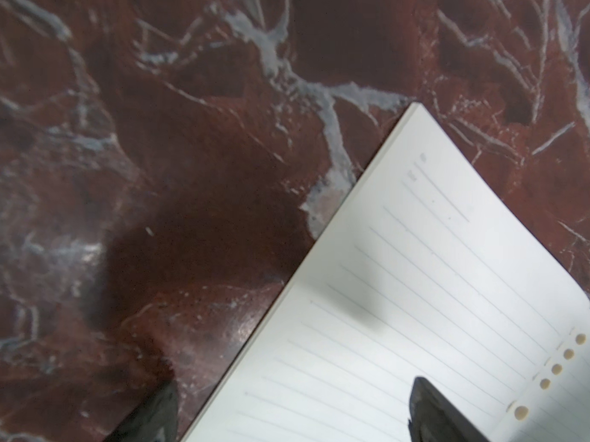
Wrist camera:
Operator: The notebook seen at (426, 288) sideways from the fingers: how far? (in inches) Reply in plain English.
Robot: Estimate: 2.1 inches to the right.
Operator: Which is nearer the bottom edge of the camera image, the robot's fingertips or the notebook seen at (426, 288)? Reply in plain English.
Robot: The robot's fingertips are closer to the bottom edge than the notebook seen at (426, 288).
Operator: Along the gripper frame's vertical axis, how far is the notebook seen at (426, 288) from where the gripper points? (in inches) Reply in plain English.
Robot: Estimate: 0.6 inches up.
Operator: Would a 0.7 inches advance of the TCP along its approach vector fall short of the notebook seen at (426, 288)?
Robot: yep
